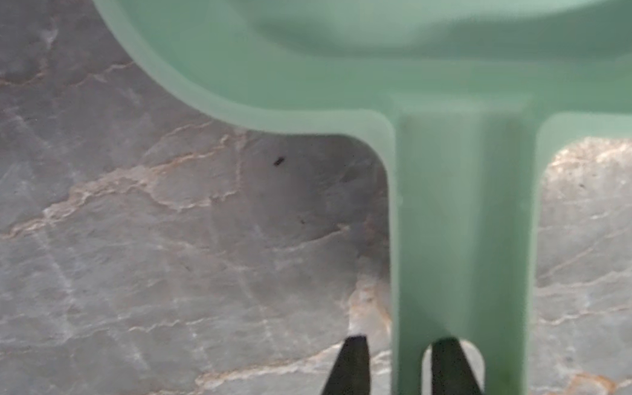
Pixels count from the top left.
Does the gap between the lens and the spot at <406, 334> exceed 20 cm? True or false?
False

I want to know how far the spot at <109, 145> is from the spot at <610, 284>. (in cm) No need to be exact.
That's roughly 15 cm.

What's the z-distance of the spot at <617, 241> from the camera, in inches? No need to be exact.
Roughly 4 in.

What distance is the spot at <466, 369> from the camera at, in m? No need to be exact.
I'd estimate 0.08 m.

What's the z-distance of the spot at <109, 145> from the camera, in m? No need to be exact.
Roughly 0.13 m from the viewpoint.

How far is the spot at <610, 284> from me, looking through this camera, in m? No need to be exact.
0.11 m.

